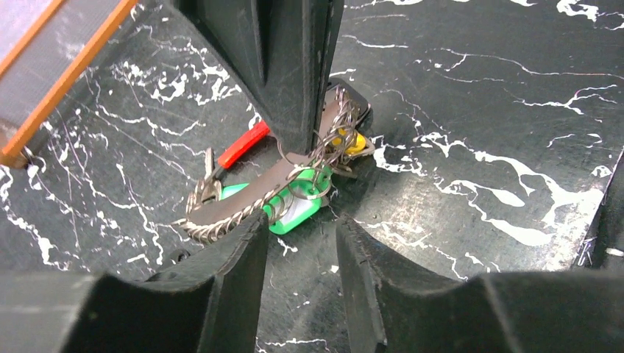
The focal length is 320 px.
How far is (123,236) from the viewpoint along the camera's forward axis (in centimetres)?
25.6

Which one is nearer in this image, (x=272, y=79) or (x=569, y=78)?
(x=272, y=79)

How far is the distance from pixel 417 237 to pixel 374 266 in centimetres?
10.3

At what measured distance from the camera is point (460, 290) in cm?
3.7

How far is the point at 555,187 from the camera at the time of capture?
15.8 centimetres

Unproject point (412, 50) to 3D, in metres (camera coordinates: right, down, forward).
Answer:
(0.074, -0.090, 0.219)

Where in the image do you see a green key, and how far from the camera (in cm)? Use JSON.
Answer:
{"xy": [297, 210], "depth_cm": 18.2}

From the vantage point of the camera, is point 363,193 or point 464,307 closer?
point 464,307

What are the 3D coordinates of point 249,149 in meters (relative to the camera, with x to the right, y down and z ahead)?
(-0.043, -0.023, 0.240)

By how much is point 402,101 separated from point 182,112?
19.2 centimetres

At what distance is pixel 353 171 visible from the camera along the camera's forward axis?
0.658 ft

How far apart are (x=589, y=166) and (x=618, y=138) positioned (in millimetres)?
20

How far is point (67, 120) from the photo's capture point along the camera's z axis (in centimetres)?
35.6

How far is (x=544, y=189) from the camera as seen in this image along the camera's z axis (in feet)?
0.52

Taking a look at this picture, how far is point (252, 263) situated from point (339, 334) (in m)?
0.10

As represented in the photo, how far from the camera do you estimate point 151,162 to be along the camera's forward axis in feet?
0.91

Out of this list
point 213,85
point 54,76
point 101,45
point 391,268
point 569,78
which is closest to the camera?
point 391,268

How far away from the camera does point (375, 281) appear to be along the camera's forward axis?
69 mm
